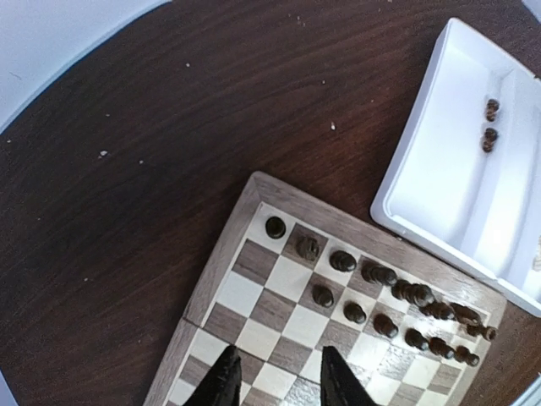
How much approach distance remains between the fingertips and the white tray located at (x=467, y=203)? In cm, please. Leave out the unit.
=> 17.3
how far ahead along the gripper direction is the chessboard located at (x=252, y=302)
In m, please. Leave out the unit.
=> 0.113
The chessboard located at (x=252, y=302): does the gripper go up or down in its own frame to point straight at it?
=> down
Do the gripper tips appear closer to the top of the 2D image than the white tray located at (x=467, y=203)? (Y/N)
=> N
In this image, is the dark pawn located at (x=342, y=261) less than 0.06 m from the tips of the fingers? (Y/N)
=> N
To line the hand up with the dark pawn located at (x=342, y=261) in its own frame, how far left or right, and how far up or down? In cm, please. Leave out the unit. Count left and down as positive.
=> (-4.8, 4.0)
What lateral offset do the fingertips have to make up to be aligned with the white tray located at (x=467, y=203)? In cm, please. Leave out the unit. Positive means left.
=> -19.3
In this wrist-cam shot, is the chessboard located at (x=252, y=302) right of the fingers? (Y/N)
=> N
